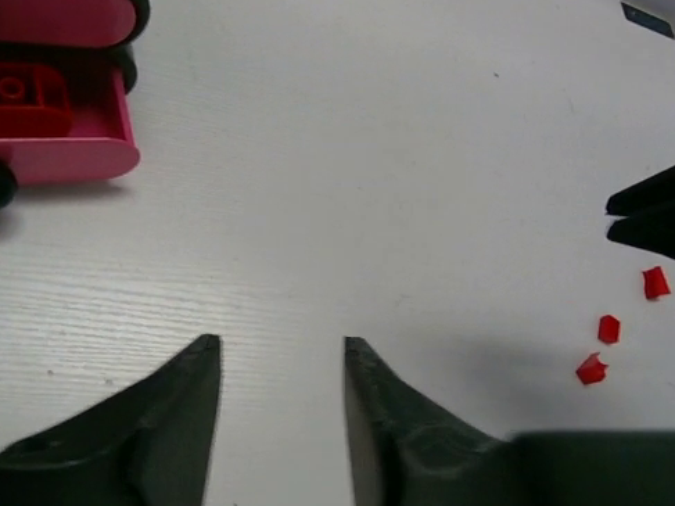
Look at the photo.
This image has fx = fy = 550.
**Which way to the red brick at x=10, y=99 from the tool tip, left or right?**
left

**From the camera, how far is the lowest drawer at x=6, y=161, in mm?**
320

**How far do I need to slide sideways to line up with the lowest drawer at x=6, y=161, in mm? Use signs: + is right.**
-170

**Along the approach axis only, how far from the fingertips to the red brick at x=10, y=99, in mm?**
201

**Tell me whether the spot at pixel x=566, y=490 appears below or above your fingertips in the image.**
below

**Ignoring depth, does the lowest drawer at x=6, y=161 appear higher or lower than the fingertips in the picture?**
higher

